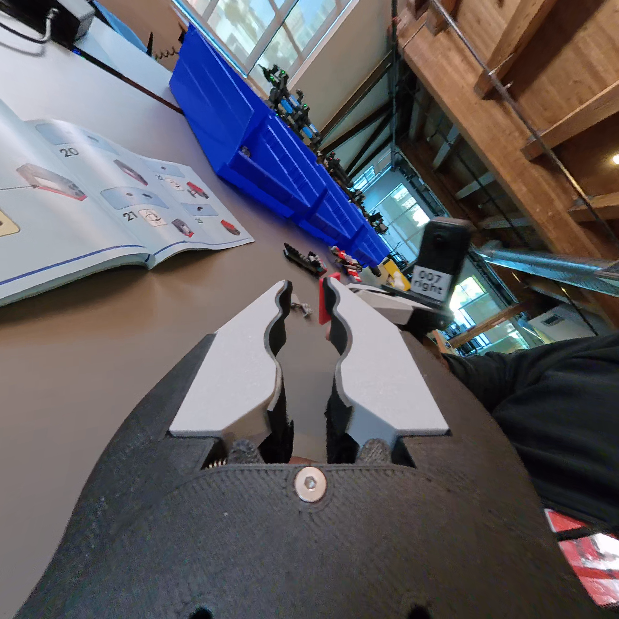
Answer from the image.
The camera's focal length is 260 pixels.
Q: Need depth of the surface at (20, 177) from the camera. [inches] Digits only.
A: 5.2
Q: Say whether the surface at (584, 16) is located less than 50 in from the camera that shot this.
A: No
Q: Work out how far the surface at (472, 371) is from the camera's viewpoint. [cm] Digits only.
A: 37.5
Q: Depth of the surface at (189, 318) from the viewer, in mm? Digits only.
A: 194
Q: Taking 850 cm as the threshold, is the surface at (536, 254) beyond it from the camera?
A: No
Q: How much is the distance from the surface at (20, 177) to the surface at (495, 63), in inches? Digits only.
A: 201.7
